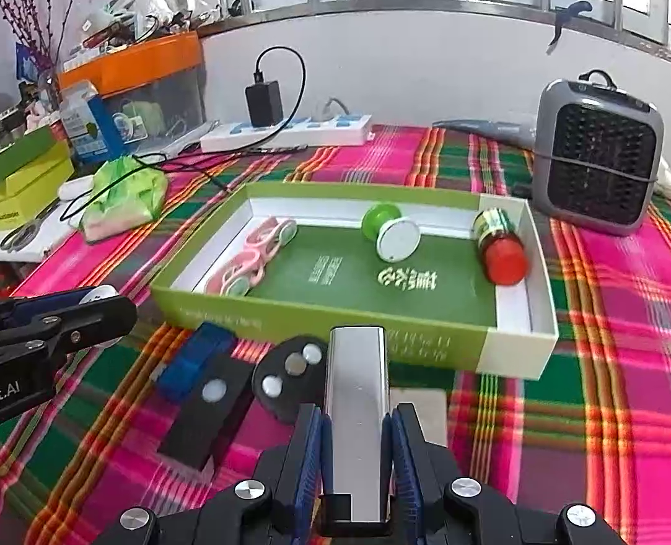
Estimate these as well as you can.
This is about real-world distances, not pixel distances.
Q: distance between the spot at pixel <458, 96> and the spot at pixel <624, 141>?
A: 43.2 cm.
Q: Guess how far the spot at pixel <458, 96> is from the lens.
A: 61.3 cm.
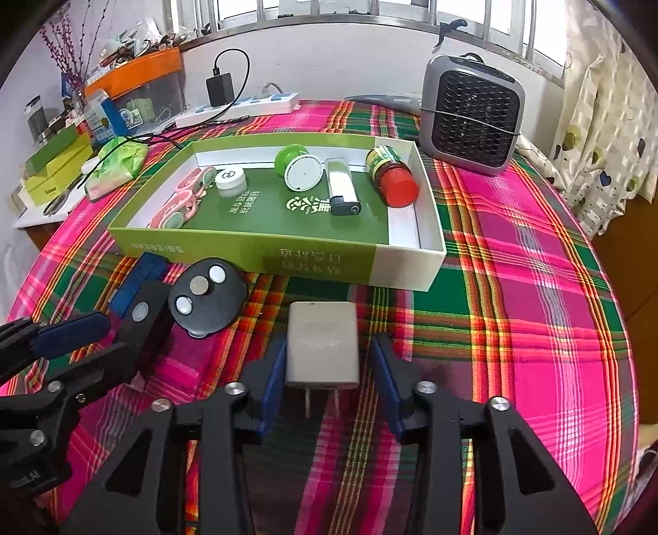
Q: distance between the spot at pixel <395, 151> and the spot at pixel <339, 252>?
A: 12.6 cm.
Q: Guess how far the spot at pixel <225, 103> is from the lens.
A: 37.6 cm.
